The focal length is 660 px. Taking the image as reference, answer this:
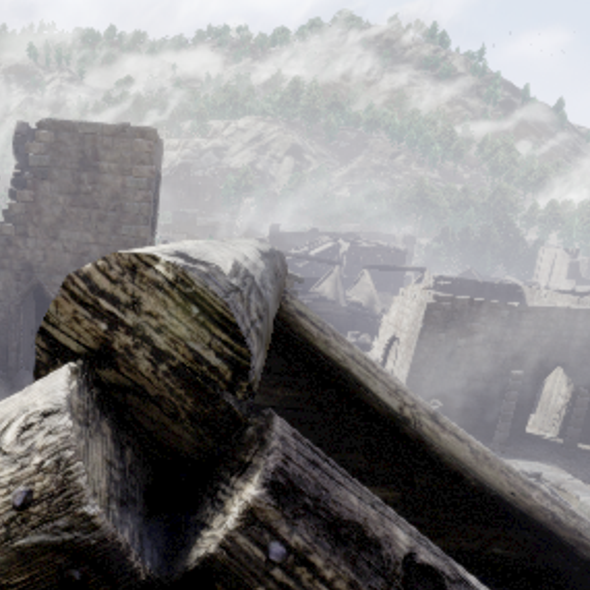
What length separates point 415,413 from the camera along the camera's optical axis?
5954 millimetres

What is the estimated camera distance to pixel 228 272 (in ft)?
5.19

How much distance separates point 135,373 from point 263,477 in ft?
1.15

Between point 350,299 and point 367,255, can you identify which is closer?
point 350,299

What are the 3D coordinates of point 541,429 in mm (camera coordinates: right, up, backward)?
(13246, -7624, -38875)

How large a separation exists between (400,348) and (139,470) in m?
37.0

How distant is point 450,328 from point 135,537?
3530 centimetres

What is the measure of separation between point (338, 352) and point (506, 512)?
210 cm

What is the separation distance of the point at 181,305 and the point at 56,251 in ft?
80.5

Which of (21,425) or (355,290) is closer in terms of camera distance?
(21,425)

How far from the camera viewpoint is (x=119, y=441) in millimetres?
1158

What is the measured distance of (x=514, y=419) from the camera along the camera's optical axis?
37033 mm

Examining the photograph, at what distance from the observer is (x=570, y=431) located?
34.4 m

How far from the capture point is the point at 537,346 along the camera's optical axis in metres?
36.6

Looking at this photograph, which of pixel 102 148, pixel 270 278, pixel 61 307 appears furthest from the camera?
pixel 102 148

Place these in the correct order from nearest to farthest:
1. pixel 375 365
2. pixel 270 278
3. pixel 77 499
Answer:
pixel 77 499, pixel 270 278, pixel 375 365

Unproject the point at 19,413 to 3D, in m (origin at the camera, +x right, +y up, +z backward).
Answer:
(-0.47, -0.20, -1.07)

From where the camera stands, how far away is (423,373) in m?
35.2

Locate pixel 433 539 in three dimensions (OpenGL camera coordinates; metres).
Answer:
(1.28, -2.28, -6.22)

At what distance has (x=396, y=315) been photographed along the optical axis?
38.9 meters

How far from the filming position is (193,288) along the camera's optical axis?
4.05 feet

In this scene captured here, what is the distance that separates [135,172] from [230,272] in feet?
77.5

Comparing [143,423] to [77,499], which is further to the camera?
[143,423]
